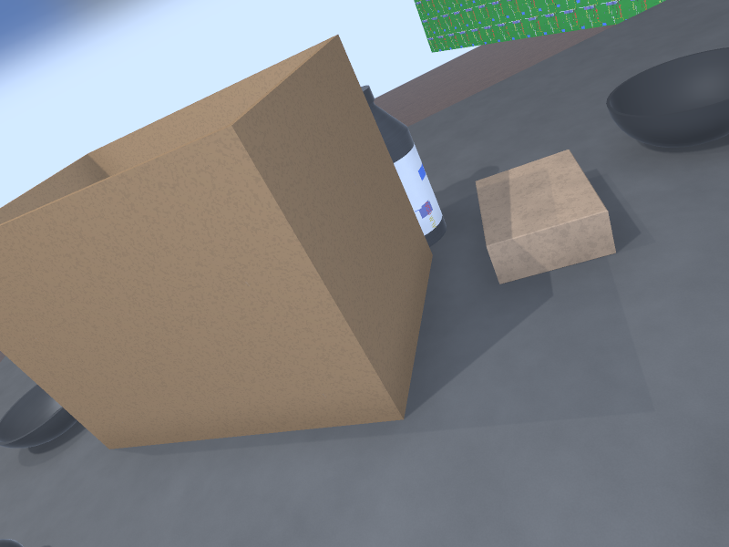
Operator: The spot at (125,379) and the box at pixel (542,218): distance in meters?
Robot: Roughly 0.352 m.
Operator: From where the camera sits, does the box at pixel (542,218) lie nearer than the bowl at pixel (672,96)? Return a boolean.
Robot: True
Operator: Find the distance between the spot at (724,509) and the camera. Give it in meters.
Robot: Maybe 0.216 m.
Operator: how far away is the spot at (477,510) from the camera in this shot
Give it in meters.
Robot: About 0.263 m from the camera.
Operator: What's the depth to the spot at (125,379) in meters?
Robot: It's 0.379 m away.
